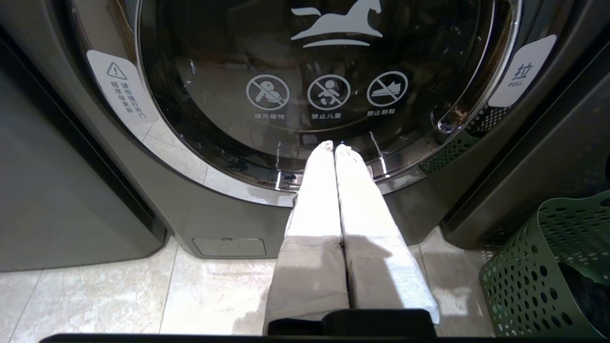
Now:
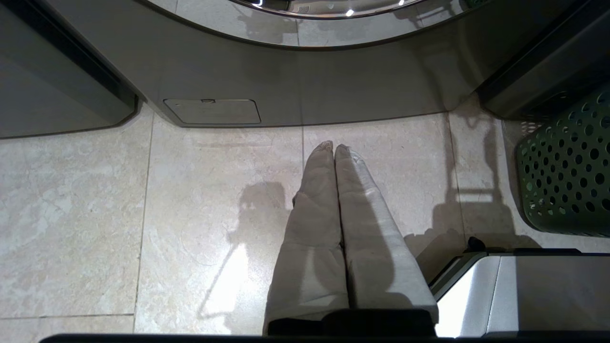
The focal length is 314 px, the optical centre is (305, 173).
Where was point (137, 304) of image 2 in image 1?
out of view
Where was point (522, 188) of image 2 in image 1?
[490, 310]
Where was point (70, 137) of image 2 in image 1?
[105, 267]
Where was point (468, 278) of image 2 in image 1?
out of view
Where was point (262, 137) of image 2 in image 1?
[266, 266]
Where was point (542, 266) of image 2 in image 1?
out of view
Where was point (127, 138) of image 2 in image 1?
[152, 267]
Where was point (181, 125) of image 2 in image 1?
[200, 256]
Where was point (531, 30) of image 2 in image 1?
[457, 192]
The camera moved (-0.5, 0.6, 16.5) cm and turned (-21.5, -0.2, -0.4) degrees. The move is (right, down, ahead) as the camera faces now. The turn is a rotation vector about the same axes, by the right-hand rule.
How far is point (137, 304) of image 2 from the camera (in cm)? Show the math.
In image 1: out of view, so can't triangulate
Estimated depth ≈ 61.3 cm
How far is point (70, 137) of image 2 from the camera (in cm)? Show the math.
In image 1: (105, 267)
Lens distortion: small
Corrected for the turn = (105, 267) rotated by (21.5, 0.2, 0.4) degrees = (114, 145)
Shift in x = 114 - 70 = 44 px
Pixels from centre = 114 - 305 = -191 px
Depth = (focal length * move right - pixels from centre * move ahead) / shift = (314 * (-0.5) - (-191) * 16.5) / 44 = (-157 - (-3151.5)) / 44 = 2994.5 / 44 = 68.1 cm
